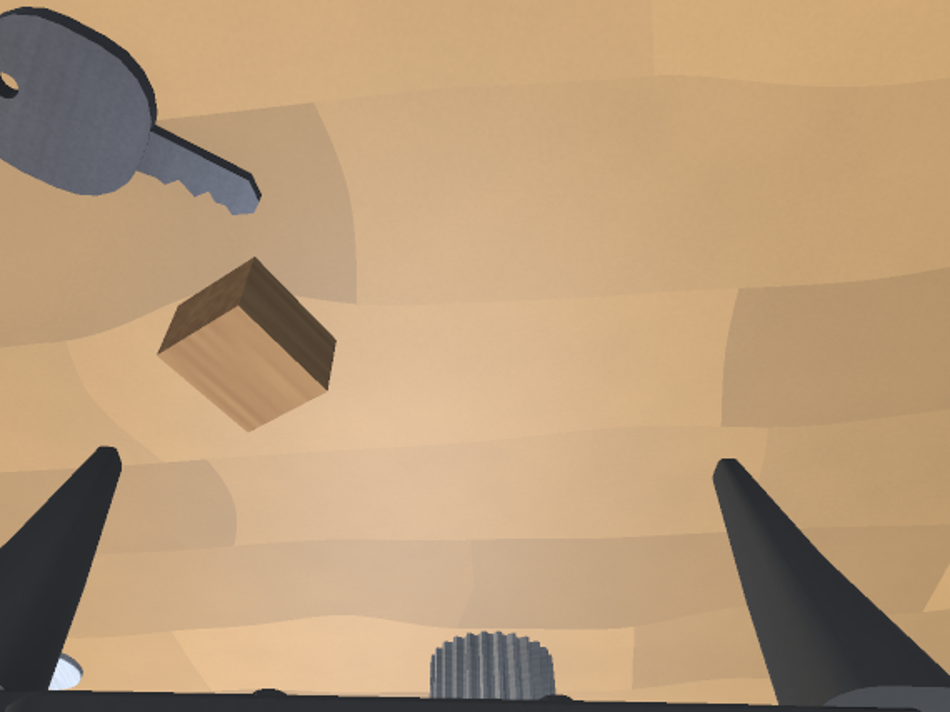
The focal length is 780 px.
how far ahead of the gripper tips is the gear along its axis 0.012 metres.
Tool tip moves 0.0092 metres along its heading. Still short of the key afterwards? Yes.
Please check if the fingers are aligned to the key within 0.045 metres. No.
From the tips of the fingers, how far is it to the block at pixel (249, 347)? 0.036 metres.
Do I correct left or right to get aligned with the gear? Right.
how much to nudge the hand left or right for the spot at pixel (215, 467) Left: 0.046 metres.
